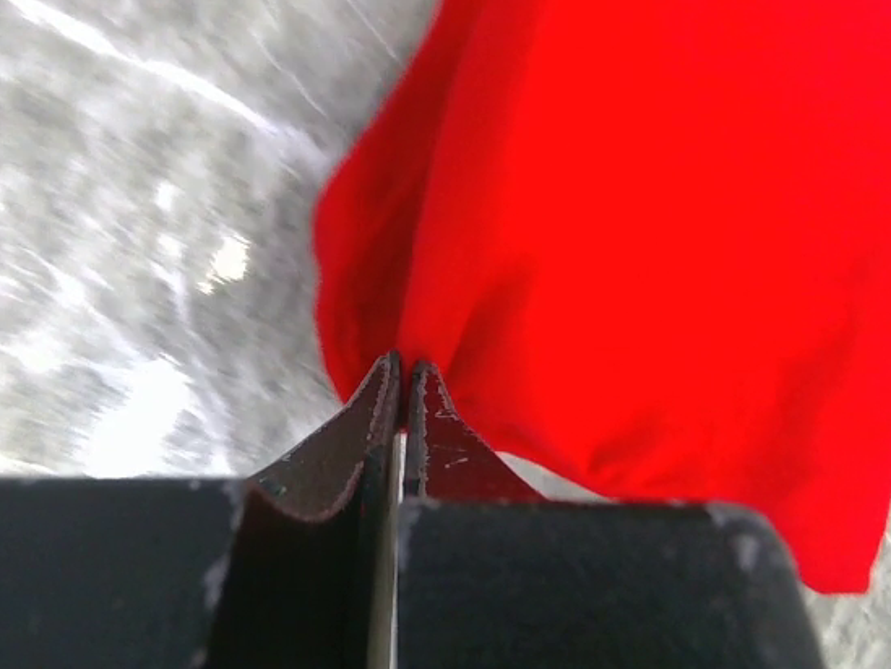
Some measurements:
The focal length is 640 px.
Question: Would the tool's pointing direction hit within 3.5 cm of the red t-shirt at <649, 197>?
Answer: no

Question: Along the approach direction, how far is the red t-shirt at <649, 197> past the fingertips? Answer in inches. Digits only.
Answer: 3.1

